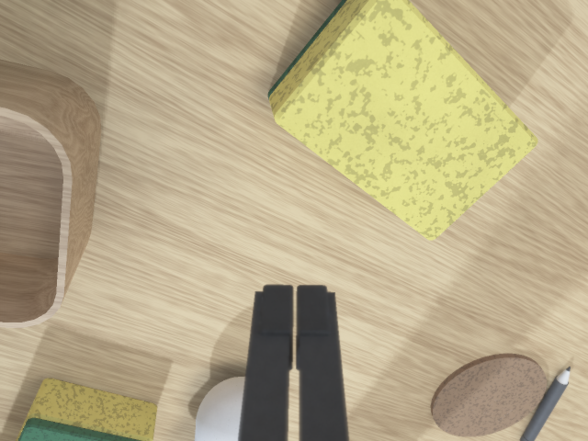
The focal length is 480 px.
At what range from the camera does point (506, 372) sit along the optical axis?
340 mm

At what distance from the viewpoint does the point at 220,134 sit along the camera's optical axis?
8.92 inches

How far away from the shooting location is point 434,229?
0.228m

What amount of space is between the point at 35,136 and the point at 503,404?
356mm

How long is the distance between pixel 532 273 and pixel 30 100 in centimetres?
28.6

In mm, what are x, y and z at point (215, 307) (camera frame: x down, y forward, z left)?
(51, 280, 46)

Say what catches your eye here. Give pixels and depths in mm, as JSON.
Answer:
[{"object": "bulb", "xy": [220, 412], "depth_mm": 273}, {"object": "pen", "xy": [547, 406], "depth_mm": 361}, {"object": "coaster", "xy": [488, 395], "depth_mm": 351}, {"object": "sponge", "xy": [399, 113], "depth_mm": 196}]

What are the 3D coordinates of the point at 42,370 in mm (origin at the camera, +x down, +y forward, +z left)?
(90, 287, 151)

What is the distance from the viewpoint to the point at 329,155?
201mm

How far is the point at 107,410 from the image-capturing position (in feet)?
0.955

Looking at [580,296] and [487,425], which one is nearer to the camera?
[580,296]

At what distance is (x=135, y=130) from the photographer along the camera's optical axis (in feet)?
0.723

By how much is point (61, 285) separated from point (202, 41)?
4.66 inches

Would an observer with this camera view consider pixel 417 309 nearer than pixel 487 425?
Yes

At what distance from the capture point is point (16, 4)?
0.188m

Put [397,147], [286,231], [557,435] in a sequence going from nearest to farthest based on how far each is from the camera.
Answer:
1. [397,147]
2. [286,231]
3. [557,435]

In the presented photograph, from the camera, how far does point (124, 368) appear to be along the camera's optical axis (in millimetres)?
295
